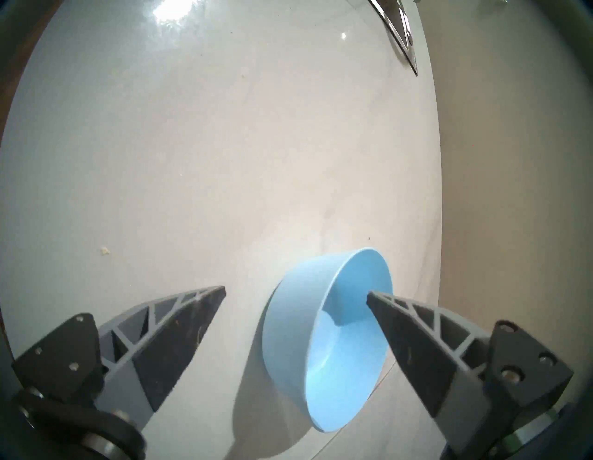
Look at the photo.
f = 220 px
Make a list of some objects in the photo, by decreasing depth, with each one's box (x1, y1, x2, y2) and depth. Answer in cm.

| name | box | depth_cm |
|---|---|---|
| shiny metal object | [369, 0, 418, 76] | 37.8 |
| light blue bowl | [262, 248, 392, 432] | 18.3 |

